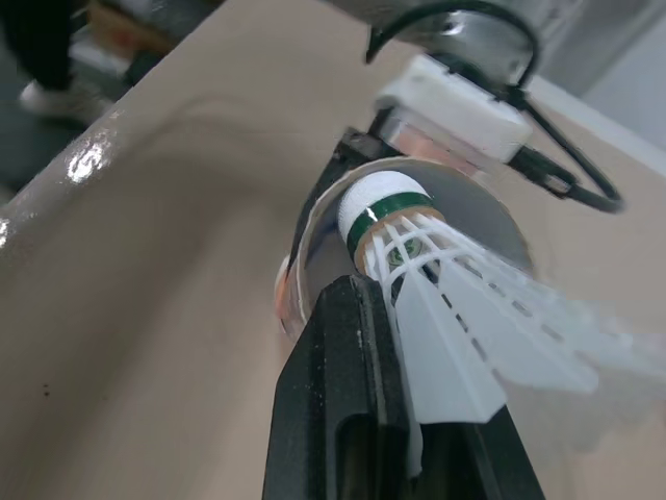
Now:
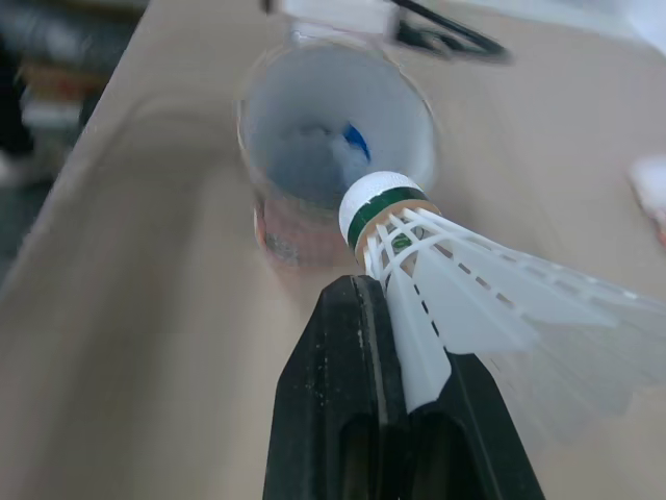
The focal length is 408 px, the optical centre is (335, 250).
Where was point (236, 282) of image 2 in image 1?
[216, 359]
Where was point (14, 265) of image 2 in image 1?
out of view
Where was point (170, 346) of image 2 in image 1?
[105, 420]
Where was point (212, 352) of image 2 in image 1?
[153, 446]
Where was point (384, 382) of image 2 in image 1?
on the gripper
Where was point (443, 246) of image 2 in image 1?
on the gripper
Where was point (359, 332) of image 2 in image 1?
on the gripper
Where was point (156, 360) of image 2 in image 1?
[80, 435]
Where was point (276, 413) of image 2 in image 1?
on the gripper
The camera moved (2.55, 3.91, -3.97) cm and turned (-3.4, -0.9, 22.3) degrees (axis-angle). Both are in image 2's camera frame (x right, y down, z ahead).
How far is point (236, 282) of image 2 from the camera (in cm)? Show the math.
Match in image 1: (216, 359)
Lens distortion: small
With the camera's turn undone = (216, 359) rotated by (3.4, 0.9, -22.3) degrees = (269, 368)
Shift in y = 368 − 282 = 86 px
Pixels from centre = 368 − 250 = 118 px
Depth = (focal length × move down − pixels from centre × move ahead) ÷ shift = (408 × 3.91 − 118 × (-3.97)) ÷ 86 = (1595.28 − (-468.46)) ÷ 86 = 2063.74 ÷ 86 = 24.0 cm
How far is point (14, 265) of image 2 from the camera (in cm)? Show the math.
Match in image 1: out of view, so can't triangulate
Depth ≈ 22.1 cm
